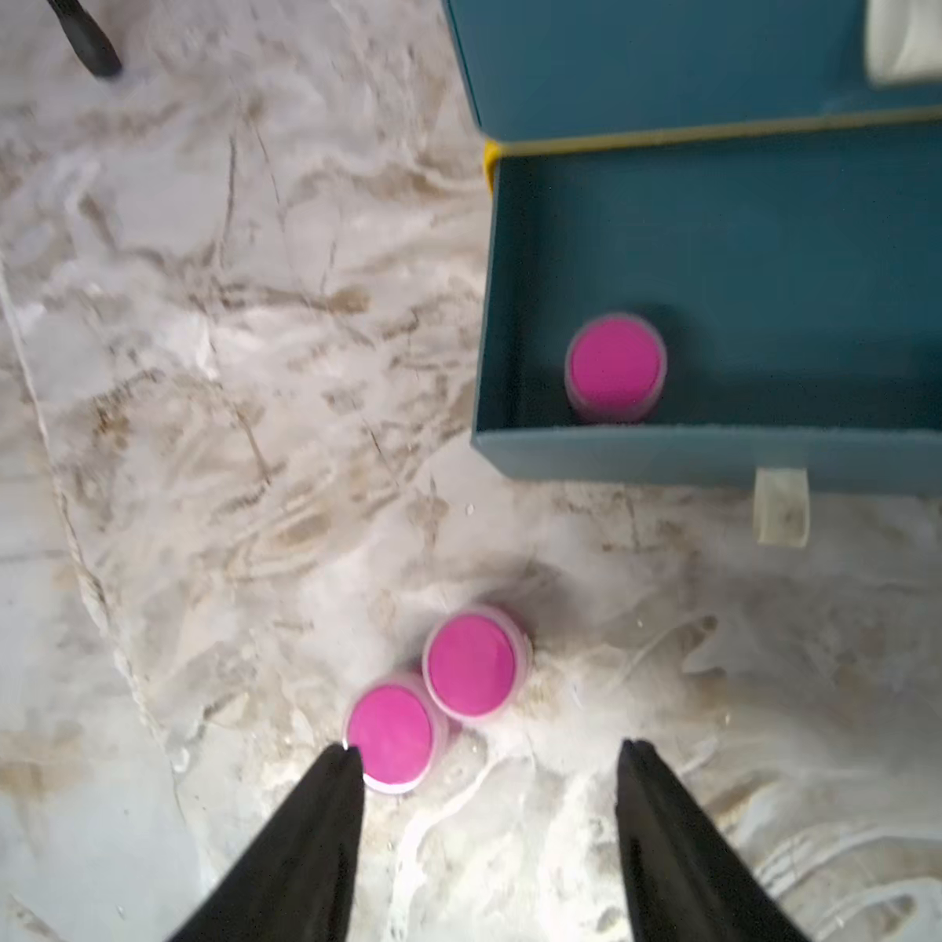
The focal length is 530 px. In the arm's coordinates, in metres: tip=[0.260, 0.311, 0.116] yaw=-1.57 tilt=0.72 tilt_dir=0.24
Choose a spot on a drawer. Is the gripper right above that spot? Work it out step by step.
Drawer: at (937, 305)
Where the gripper would land: (550, 682)
Error right in the picture ~ 0.146 m
Error up in the picture ~ 0.127 m
Picture right, in the arm's axes = (cos(yaw), sin(yaw)) = (cos(-1.57), sin(-1.57)) = (0.001, -1.000)
Picture up, in the arm's axes = (-sin(yaw), cos(yaw)) = (1.000, 0.001)
Move = error right * picture right + error up * picture up = 0.146 * (0.001, -1.000) + 0.127 * (1.000, 0.001) = (0.127, -0.146) m
Goal = tip + move = (0.260, 0.311) + (0.127, -0.146) = (0.387, 0.165) m
Distance to move = sqrt(0.127**2 + (-0.146)**2) = 0.194 m
Lined up (within 0.02 m)? 0.194 >= 0.02, so no
